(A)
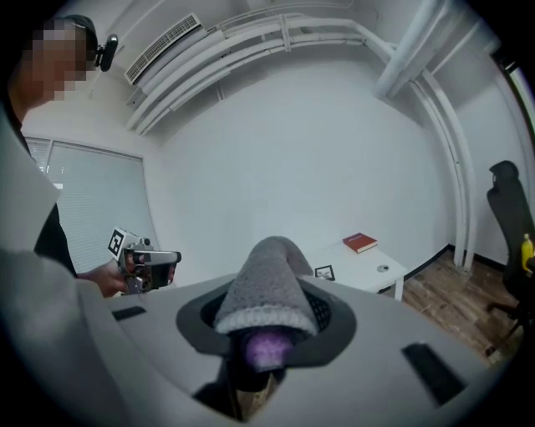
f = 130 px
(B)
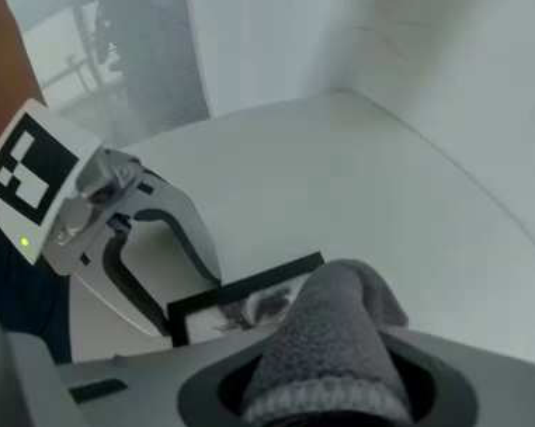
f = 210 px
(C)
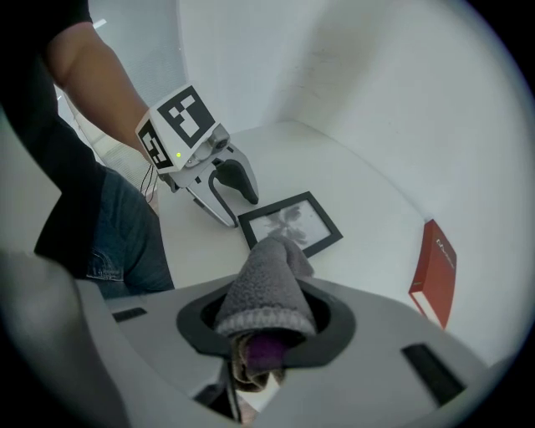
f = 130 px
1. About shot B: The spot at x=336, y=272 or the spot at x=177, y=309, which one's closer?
the spot at x=336, y=272
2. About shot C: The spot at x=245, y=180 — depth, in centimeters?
around 21.5 cm
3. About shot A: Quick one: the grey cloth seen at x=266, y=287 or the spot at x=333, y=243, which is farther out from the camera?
the spot at x=333, y=243
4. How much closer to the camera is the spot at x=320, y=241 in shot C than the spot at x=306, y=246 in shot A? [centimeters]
87.4 cm
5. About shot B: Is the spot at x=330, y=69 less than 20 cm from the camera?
no
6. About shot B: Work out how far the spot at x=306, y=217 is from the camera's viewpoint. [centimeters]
around 24.4 cm
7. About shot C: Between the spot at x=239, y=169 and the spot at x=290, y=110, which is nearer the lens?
the spot at x=239, y=169
